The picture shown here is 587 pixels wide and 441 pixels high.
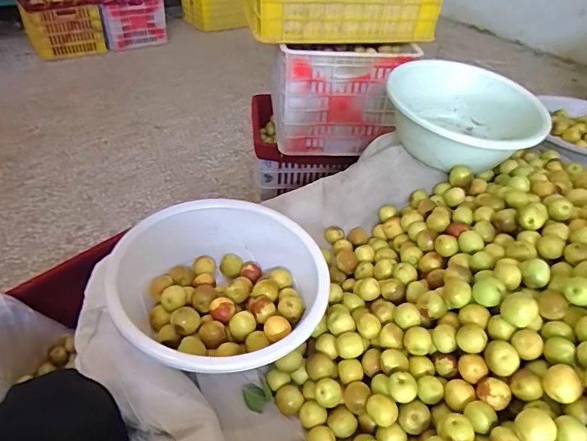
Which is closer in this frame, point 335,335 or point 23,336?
point 335,335

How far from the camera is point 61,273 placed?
2.572 ft

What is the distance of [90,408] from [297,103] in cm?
87.1

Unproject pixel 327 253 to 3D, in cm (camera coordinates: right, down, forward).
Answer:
(6.0, 5.7, 76.0)

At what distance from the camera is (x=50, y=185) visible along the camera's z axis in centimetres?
150.4

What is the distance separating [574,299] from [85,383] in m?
0.54

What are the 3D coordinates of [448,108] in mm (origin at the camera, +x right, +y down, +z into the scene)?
(332, -239, 932)

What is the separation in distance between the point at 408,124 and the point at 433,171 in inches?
4.05

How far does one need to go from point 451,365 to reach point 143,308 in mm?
422

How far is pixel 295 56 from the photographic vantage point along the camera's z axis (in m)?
1.04

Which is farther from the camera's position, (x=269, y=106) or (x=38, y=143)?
(x=38, y=143)

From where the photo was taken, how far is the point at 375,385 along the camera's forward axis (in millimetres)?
530

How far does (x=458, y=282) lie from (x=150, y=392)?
0.40 meters

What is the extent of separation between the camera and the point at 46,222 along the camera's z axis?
1344mm

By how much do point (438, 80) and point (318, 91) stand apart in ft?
1.02

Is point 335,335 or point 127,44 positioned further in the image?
point 127,44

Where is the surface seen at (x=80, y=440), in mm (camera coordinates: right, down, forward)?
(-194, 201, 399)

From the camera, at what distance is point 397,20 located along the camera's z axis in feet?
3.62

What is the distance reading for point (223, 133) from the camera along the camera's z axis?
1.88 meters

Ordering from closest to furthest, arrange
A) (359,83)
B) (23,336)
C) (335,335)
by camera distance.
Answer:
(335,335) < (23,336) < (359,83)

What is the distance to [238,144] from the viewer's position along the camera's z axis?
5.915 feet

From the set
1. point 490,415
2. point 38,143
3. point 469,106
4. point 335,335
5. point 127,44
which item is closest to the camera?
point 490,415

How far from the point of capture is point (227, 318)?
0.60m
